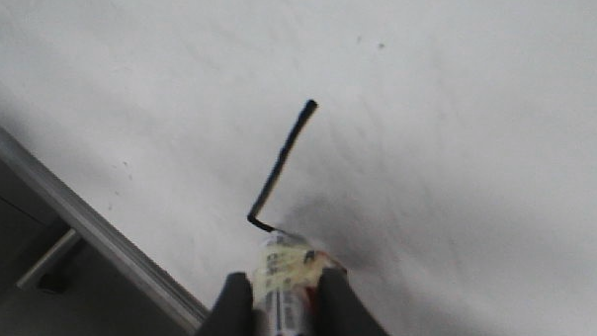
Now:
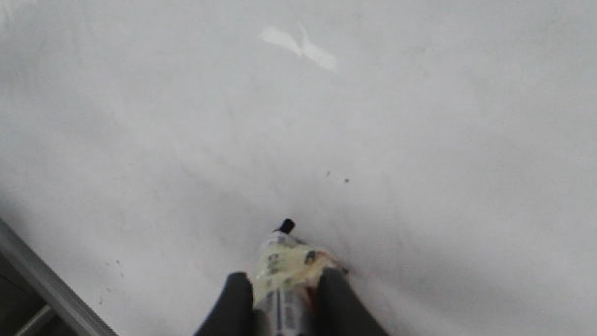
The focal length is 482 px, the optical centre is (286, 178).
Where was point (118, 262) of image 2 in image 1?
[125, 164]
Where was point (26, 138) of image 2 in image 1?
[19, 35]
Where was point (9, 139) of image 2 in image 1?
[2, 38]
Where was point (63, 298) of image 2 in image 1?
[71, 206]
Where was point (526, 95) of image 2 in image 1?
out of view
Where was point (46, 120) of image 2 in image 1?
[39, 11]
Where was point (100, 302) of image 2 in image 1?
[109, 208]
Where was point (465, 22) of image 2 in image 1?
out of view
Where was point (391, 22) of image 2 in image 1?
out of view
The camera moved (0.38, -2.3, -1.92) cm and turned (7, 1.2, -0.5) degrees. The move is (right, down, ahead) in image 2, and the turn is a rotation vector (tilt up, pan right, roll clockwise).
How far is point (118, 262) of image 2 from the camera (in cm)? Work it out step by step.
Same point in image 1: (125, 164)
Lens distortion: small
With the camera's turn undone = (125, 164) rotated by (-7, -1.2, 0.5) degrees = (113, 222)
Shift in y = 222 - 262 = -40 px
Pixels from centre = 222 - 178 = 44 px
Depth = (focal length * move down - pixels from centre * move ahead) / shift = (482 * (-2.3) - 44 * (-1.92)) / (-40) = (-1108.6 - (-84.48)) / (-40) = -1024.12 / (-40) = 25.6 cm
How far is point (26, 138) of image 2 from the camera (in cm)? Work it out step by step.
Same point in image 1: (19, 35)
Lens distortion: small
With the camera's turn undone = (19, 35) rotated by (-7, -1.2, 0.5) degrees = (14, 94)
Shift in y = 94 - 138 = -44 px
Pixels from centre = 94 - 178 = -84 px
Depth = (focal length * move down - pixels from centre * move ahead) / shift = (482 * (-2.3) - (-84) * (-1.92)) / (-44) = (-1108.6 - 161.28) / (-44) = -1269.88 / (-44) = 28.9 cm
